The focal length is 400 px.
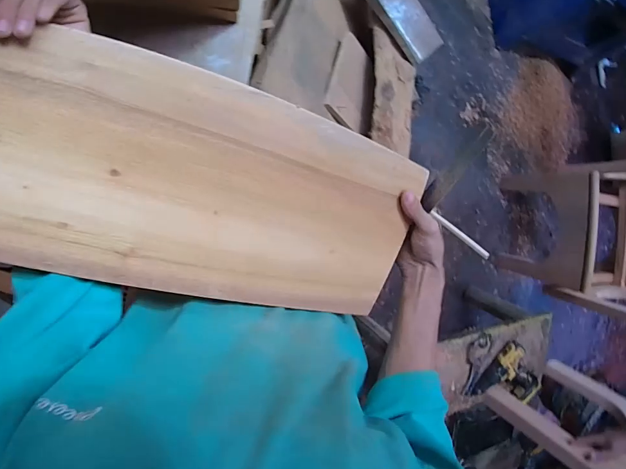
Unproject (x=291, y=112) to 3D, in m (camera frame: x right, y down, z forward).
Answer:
(-0.016, -0.108, 0.343)

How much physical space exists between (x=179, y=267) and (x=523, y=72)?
5.770ft

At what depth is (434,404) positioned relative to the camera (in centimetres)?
44.9

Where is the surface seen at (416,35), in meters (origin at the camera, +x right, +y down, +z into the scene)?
(0.344, -0.571, 1.055)

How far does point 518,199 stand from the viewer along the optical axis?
61.60 inches

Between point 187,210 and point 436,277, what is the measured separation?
327mm

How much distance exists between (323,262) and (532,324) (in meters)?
0.963

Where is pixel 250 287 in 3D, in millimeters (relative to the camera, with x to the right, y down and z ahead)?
(-61, 53, 390)

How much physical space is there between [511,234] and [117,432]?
1680 millimetres

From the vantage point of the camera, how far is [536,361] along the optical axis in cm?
108.8

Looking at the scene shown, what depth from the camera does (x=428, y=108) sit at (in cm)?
147.5

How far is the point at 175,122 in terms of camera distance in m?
0.286

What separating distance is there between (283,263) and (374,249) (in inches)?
4.78

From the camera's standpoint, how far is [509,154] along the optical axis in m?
1.556

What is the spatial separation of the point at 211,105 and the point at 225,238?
120 millimetres

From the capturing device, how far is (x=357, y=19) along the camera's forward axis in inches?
46.21

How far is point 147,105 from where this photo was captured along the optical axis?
10.64 inches

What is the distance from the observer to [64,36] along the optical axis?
21.4 centimetres
